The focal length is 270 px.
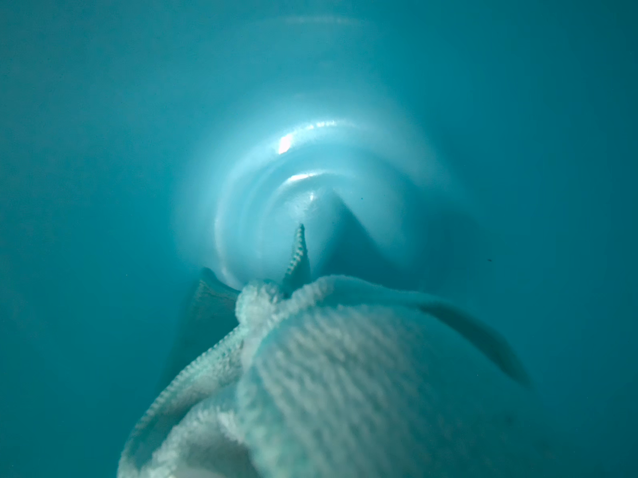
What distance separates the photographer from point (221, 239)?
15.6cm

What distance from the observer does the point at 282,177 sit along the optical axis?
14.8 cm

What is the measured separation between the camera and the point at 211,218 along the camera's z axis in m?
0.151

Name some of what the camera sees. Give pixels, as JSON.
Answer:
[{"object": "cloth", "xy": [329, 373]}]

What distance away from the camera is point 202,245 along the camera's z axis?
0.153m

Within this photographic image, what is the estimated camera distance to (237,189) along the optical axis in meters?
0.150

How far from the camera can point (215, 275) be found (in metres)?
0.158
